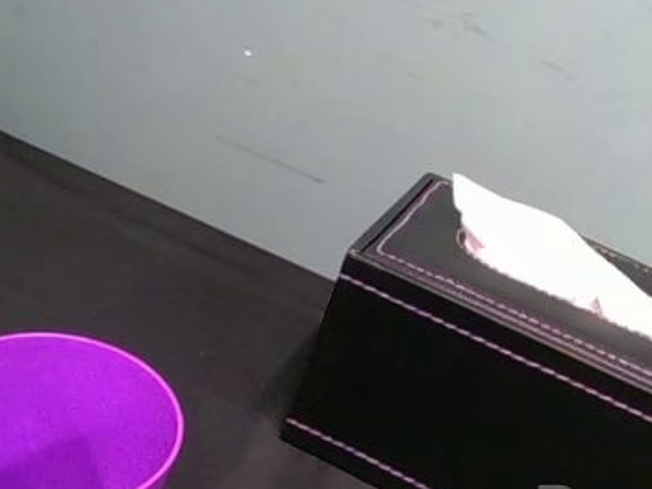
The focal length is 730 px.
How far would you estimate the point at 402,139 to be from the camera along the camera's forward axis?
67.0 cm

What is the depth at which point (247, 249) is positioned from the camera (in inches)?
17.69

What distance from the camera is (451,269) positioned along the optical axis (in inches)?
11.15

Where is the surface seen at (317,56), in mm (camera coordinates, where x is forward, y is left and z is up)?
(674, 7, 170)

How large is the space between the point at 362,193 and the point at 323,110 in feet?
0.281

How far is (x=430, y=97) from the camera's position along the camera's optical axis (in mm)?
648

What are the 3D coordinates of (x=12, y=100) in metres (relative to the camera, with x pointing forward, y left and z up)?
(0.817, 0.345, 0.157)

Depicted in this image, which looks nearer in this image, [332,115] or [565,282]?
[565,282]

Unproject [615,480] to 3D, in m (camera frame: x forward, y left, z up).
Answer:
(0.259, -0.106, -0.086)

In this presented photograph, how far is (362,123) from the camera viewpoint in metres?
0.678

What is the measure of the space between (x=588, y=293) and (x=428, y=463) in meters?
0.095

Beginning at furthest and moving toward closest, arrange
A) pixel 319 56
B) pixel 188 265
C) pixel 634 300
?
pixel 319 56
pixel 188 265
pixel 634 300

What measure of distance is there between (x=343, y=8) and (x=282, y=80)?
0.290 ft

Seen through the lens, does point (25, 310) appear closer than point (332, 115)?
Yes

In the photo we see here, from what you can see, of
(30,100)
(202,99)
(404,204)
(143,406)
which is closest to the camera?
(143,406)

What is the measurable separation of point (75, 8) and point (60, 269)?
464mm

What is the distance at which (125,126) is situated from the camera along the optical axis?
0.774 meters

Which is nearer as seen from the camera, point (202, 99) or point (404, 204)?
point (404, 204)

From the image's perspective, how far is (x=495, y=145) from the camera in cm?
64.1

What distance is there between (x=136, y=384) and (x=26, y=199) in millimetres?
263

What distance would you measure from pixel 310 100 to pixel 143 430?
1.714ft

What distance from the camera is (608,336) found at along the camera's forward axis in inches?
10.76

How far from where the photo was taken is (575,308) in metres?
0.287
